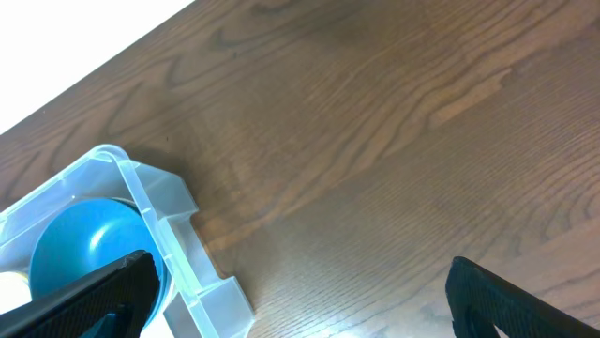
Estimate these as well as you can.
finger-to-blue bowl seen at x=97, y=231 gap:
38.7 cm
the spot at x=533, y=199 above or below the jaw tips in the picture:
Above
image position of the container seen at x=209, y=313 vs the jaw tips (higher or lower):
Lower
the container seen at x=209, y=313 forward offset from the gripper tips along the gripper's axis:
14.2 cm
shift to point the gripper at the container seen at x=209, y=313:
Left 8.8 cm, down 18.6 cm
